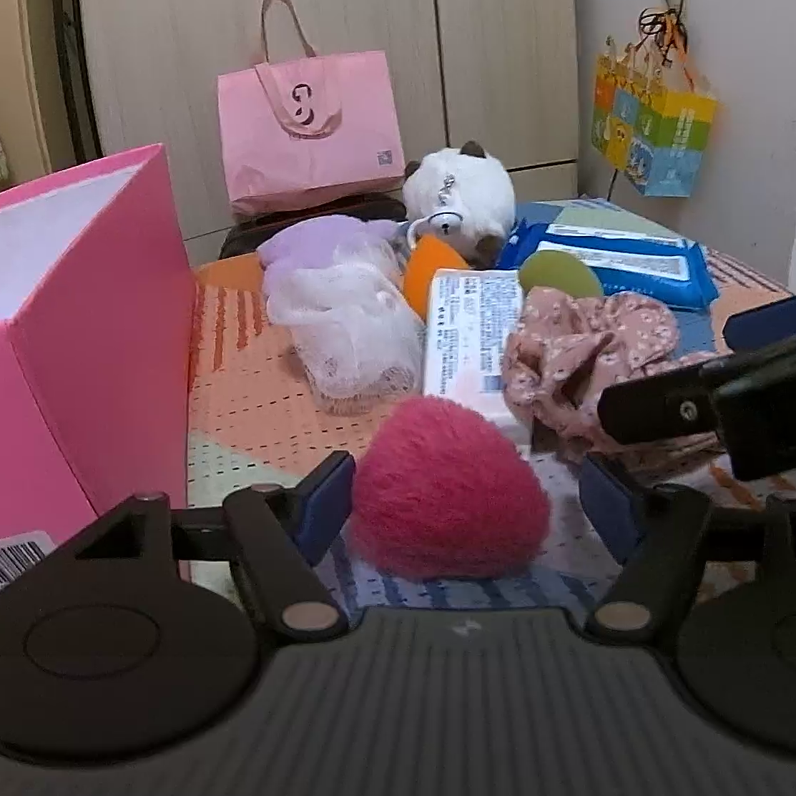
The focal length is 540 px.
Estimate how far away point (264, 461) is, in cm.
20.2
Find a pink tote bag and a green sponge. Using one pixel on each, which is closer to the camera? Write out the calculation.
Pink tote bag: pixel (307, 129), depth ≈ 84.6 cm
Green sponge: pixel (562, 271), depth ≈ 25.8 cm
Compare the depths: 25.8 < 84.6
Closer to the camera: green sponge
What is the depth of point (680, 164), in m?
0.835
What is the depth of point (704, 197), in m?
0.881
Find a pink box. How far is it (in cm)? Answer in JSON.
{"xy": [37, 313], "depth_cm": 8.8}
